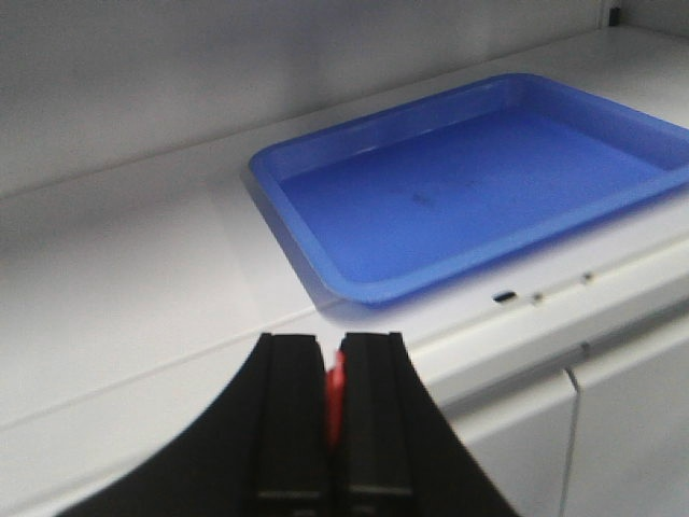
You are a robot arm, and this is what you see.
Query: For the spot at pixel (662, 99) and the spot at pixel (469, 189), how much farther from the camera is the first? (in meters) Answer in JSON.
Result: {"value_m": 0.094}
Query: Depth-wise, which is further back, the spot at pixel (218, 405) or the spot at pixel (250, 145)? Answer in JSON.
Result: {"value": "spot at pixel (250, 145)"}
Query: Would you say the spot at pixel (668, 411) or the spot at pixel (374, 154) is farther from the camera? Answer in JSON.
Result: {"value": "spot at pixel (374, 154)"}
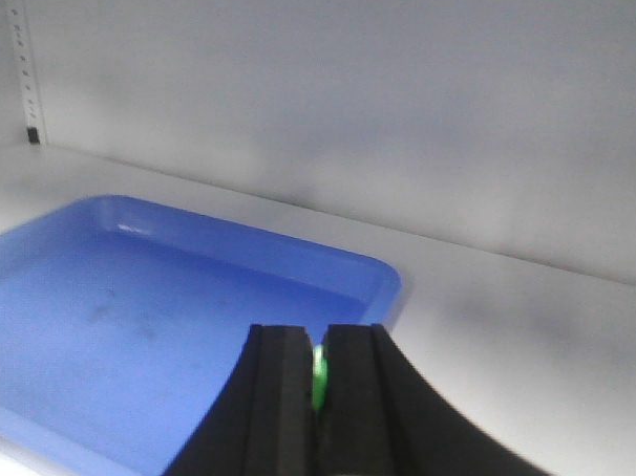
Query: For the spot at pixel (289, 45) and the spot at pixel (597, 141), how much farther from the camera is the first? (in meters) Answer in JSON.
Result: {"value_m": 0.086}
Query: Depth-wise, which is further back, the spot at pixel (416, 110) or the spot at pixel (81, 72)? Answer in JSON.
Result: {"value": "spot at pixel (81, 72)"}
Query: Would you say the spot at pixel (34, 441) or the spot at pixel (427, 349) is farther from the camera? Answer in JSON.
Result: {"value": "spot at pixel (427, 349)"}
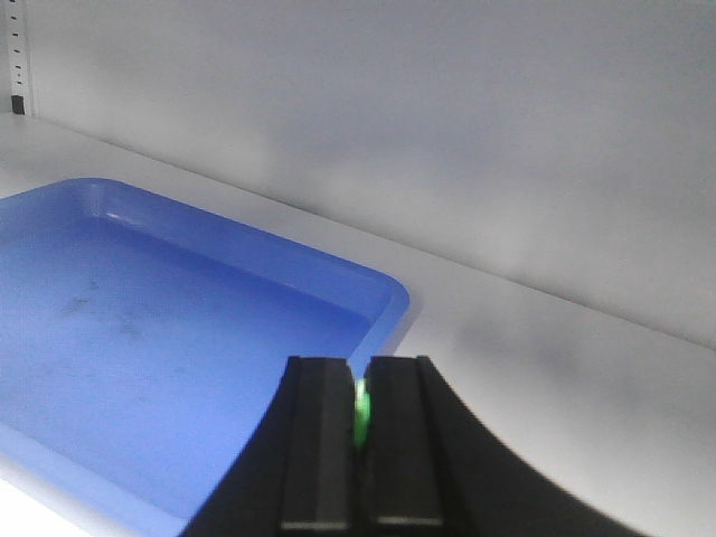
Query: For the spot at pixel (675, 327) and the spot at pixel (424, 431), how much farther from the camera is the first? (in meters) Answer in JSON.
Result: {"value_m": 0.406}
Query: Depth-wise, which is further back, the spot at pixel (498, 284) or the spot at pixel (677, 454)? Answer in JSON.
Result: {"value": "spot at pixel (498, 284)"}
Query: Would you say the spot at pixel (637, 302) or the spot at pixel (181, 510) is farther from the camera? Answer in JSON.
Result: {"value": "spot at pixel (637, 302)"}
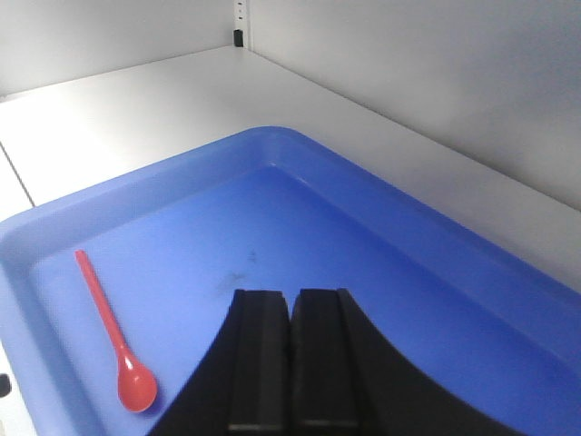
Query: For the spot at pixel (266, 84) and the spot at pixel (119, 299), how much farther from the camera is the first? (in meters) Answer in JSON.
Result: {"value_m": 0.281}
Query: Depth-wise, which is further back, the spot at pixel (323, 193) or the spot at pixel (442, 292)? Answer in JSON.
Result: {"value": "spot at pixel (323, 193)"}
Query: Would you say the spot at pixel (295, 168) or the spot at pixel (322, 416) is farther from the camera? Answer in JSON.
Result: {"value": "spot at pixel (295, 168)"}
